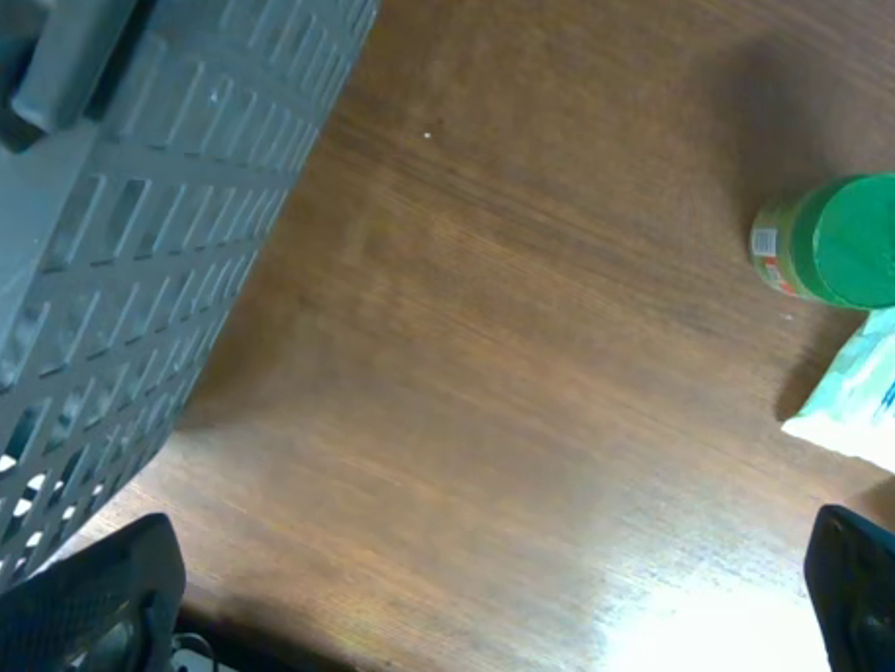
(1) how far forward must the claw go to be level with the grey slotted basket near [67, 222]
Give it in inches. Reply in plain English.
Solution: The grey slotted basket near [67, 222]: 3.0in.
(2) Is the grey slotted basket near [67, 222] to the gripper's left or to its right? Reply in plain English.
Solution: Left for the grey slotted basket near [67, 222].
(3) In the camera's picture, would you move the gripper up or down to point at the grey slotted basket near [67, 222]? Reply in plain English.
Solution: That's a move up.
